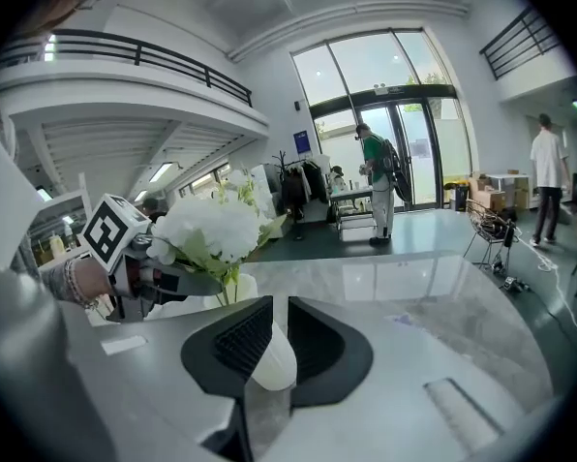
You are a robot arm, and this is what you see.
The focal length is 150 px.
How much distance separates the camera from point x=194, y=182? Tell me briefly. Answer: Somewhere near 4.44 m.
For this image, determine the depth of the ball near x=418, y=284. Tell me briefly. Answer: I can't spot any ball.
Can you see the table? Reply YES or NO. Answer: YES
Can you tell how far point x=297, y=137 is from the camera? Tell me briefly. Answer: 2.82 m, roughly.
